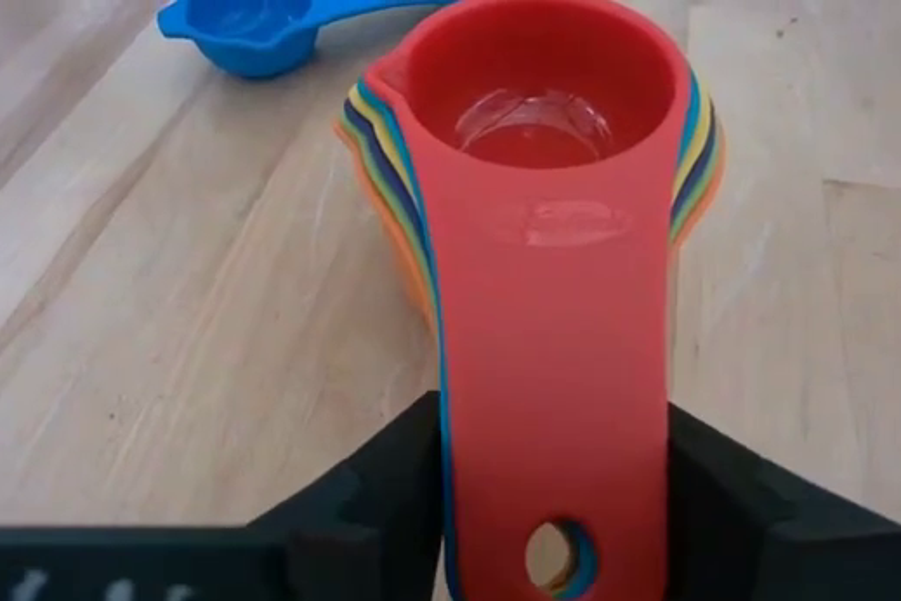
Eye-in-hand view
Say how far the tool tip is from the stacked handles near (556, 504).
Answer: Approx. 3.2 centimeters
